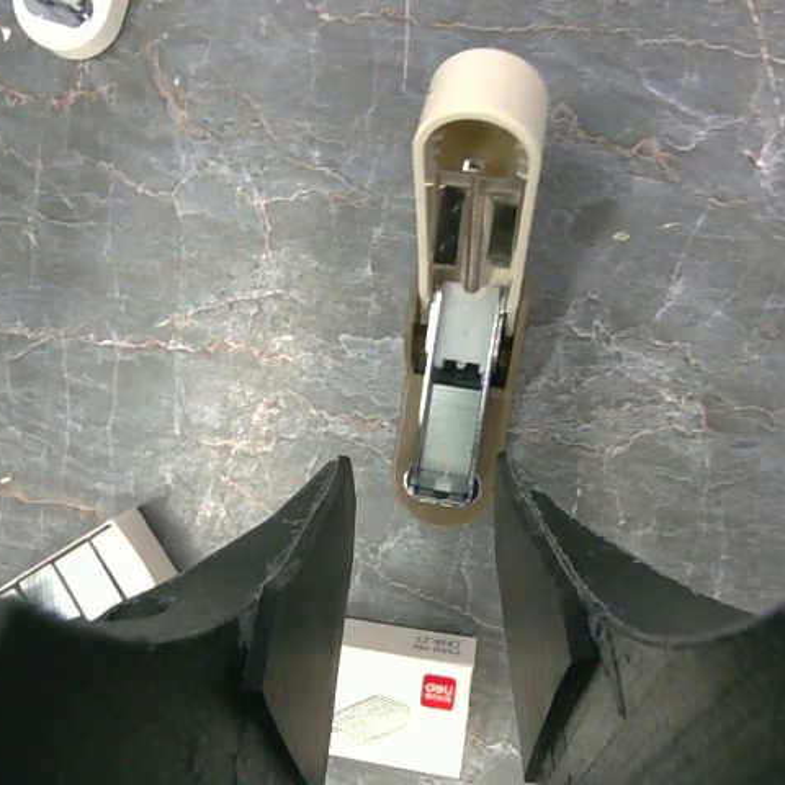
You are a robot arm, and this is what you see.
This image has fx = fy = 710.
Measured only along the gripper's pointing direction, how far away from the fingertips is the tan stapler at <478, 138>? 1.1 inches
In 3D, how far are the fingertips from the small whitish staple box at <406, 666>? 2.3 inches
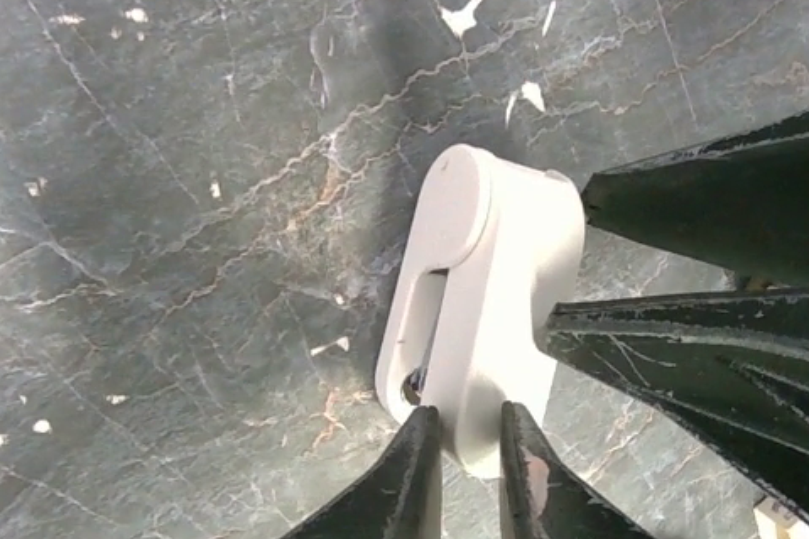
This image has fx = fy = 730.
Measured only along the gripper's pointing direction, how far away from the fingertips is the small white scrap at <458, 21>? 2.7 inches
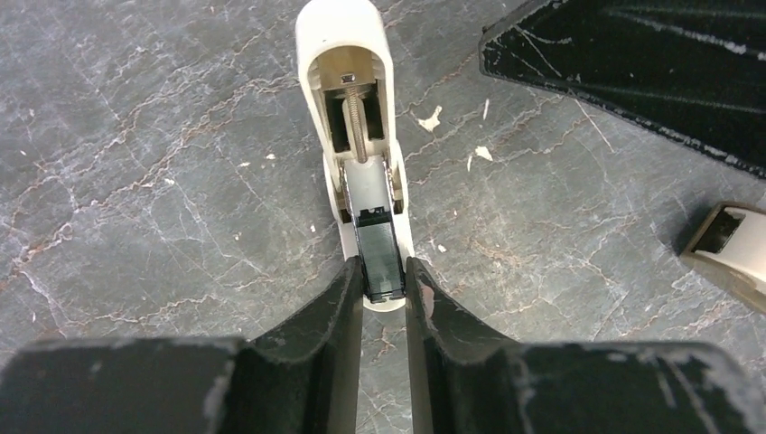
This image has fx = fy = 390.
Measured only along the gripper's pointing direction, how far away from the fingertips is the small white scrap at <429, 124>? 1.8 inches
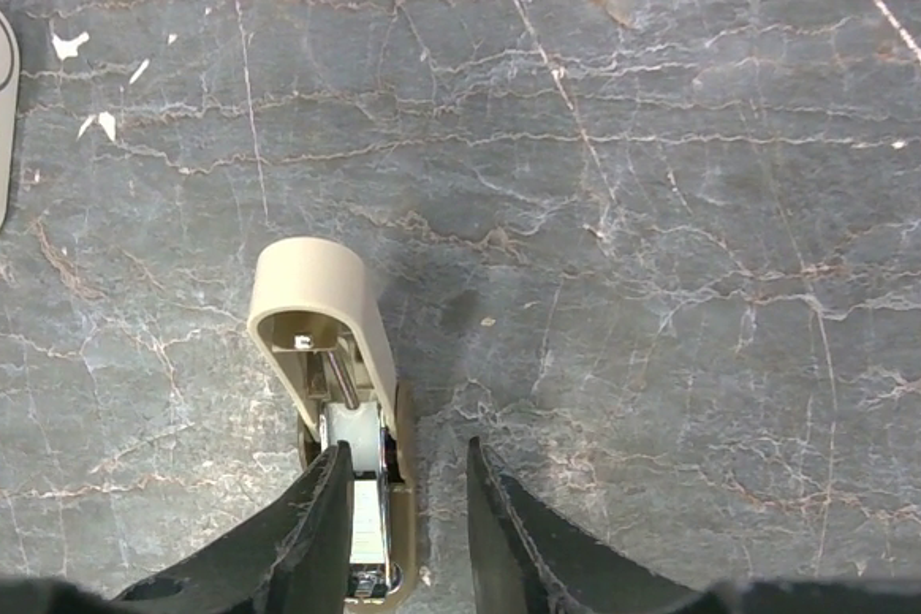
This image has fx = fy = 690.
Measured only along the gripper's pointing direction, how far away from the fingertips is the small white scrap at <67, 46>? 4.5 inches
